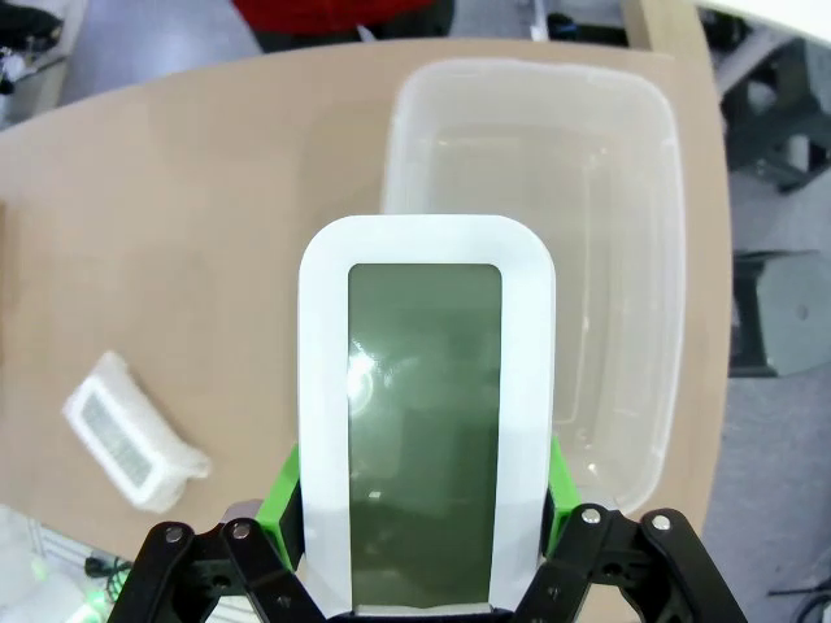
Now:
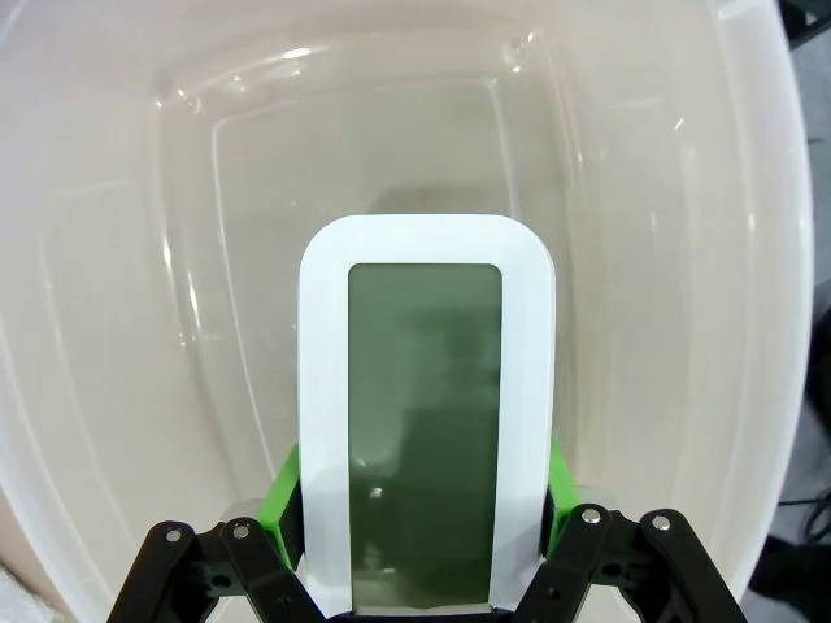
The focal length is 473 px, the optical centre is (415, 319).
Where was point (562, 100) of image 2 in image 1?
[611, 179]
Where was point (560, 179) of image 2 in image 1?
[607, 211]
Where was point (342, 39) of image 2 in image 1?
[525, 138]
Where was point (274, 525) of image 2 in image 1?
on the gripper
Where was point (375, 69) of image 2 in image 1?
[538, 154]
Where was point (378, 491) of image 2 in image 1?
moved
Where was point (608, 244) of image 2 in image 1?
[625, 240]
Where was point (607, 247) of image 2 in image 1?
[625, 241]
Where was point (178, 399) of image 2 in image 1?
hidden
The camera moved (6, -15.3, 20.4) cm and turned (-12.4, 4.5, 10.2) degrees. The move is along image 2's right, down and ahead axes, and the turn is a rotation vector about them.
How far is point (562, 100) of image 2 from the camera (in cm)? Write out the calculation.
In image 1: (611, 179)
Lens distortion: too large to triangulate
Estimated depth ≈ 15.8 cm
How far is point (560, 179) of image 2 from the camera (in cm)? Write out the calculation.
In image 1: (607, 211)
Lens distortion: too large to triangulate
Estimated depth ≈ 16.8 cm
